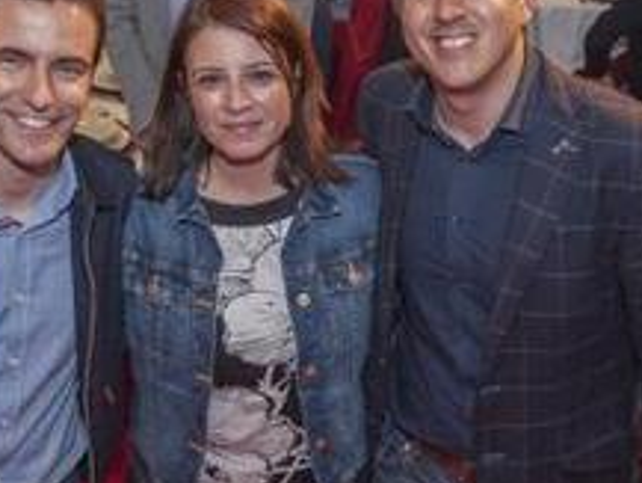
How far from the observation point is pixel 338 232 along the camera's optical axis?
1.87m

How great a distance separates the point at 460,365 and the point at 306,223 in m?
0.30

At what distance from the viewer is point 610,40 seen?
15.2 ft

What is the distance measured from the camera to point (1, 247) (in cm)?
179

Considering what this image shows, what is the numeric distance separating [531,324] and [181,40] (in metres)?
0.62

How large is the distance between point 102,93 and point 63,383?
203 cm

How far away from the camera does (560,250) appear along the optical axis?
1.78 metres

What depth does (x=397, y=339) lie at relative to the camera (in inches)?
78.8

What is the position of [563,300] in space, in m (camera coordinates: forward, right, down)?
(1.81, 0.32, 0.08)

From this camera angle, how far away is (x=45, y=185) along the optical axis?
1828 mm

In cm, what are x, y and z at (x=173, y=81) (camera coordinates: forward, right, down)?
(190, -21, -23)

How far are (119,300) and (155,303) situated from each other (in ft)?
0.22

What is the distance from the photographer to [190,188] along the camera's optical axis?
1.86m

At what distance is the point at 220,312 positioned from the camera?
1.85 meters

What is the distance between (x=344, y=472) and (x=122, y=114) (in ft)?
6.41

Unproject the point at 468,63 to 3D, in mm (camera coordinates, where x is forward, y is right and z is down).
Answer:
(1743, 191, -232)

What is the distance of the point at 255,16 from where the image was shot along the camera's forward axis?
1.78m

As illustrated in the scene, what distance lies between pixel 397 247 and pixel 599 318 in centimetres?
29
